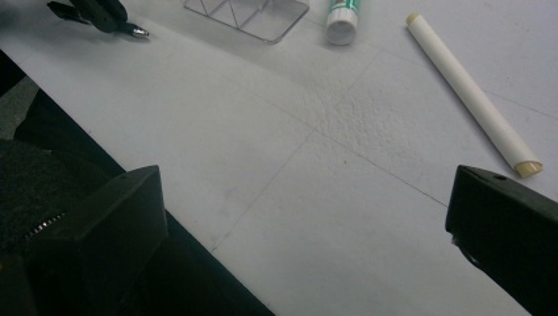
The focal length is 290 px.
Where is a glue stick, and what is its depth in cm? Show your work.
Location: (341, 23)
Edges: (328, 20), (357, 23)
Span in the image = √((357 − 328)² + (23 − 20)²) = 29 px
Real span ≈ 2.2 cm
Distance = focal length × real span ÷ span in the image = 290 × 2.2 ÷ 29 = 22.0 cm
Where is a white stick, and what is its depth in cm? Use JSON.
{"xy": [513, 149], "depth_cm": 16.8}
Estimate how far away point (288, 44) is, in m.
0.250
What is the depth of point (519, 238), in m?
0.066
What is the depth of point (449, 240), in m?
0.161
